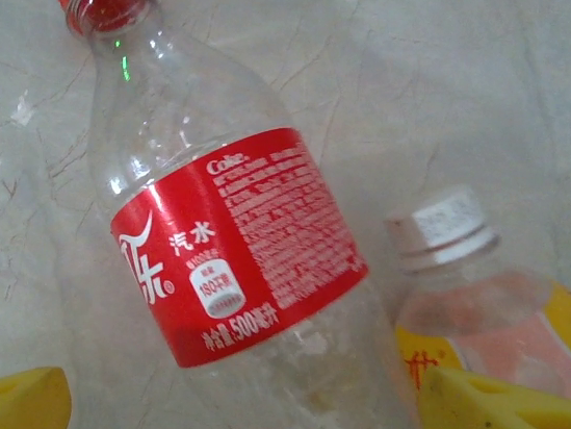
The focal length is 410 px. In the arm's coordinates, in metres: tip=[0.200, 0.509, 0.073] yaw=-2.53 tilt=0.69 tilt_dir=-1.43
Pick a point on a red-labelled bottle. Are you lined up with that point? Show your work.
Red-labelled bottle: pixel (235, 241)
Where the gripper would land if it went straight down: (237, 386)
Gap right in the image ~ -0.003 m
Gap up in the image ~ 0.034 m
Image right, in the arm's axes = (cos(yaw), sin(yaw)) = (cos(-2.53), sin(-2.53)) = (-0.819, -0.574)
Image up, in the arm's axes = (-sin(yaw), cos(yaw)) = (0.574, -0.819)
Move = gap right * image right + gap up * image up = -0.003 * (-0.819, -0.574) + 0.034 * (0.574, -0.819) = (0.022, -0.026) m
Target = tip + move = (0.200, 0.509) + (0.022, -0.026) = (0.222, 0.483) m
Length of the move = sqrt(0.022**2 + (-0.026)**2) = 0.034 m
Lined up (within 0.02 m)? 0.034 >= 0.02, so no
